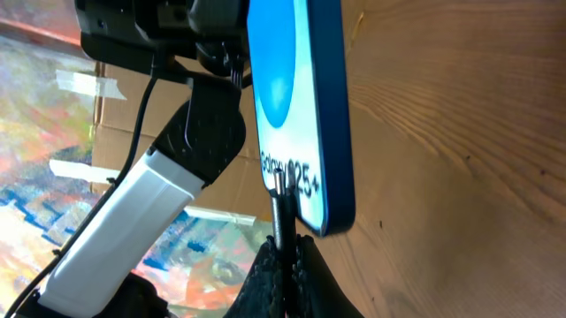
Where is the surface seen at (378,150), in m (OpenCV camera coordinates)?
(0.183, -0.013, 0.539)

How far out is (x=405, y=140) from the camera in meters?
0.470

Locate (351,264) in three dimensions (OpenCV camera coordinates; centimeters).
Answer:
(13.5, 20.4, 54.5)

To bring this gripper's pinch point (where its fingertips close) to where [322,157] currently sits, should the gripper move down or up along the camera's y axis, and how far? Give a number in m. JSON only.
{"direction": "up", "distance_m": 0.035}

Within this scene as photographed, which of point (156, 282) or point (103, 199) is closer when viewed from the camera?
point (103, 199)

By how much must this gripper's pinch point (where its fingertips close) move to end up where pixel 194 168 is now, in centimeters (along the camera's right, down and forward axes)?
(-6.8, -2.6, 13.3)

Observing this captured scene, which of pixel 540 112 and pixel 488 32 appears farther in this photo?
pixel 488 32

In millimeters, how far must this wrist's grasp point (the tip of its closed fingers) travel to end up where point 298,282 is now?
29

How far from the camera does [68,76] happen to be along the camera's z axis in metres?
0.747

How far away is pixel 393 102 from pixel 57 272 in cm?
52.8

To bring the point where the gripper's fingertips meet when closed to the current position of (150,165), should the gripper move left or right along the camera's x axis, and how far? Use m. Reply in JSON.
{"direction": "left", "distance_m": 0.102}

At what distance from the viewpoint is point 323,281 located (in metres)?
0.065

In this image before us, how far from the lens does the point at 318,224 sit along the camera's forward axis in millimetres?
68

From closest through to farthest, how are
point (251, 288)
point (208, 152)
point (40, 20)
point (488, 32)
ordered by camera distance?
point (251, 288) → point (208, 152) → point (488, 32) → point (40, 20)

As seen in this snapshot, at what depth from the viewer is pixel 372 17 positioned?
0.676m

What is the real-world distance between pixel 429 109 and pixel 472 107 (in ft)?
0.249

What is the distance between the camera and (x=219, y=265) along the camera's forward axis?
1.049 m

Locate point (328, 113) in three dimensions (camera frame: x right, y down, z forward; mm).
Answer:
(10, -10, 62)

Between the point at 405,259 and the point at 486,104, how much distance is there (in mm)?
234

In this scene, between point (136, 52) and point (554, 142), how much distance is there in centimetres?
37.1

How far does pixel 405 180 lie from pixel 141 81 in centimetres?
69.5

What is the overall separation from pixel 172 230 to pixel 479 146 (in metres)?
0.905

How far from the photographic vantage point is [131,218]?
0.775ft

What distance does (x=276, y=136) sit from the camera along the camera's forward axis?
0.096 metres

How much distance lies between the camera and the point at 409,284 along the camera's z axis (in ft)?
1.304

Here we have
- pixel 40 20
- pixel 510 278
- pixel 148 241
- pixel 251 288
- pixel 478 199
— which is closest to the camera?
pixel 251 288

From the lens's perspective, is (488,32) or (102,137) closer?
(488,32)
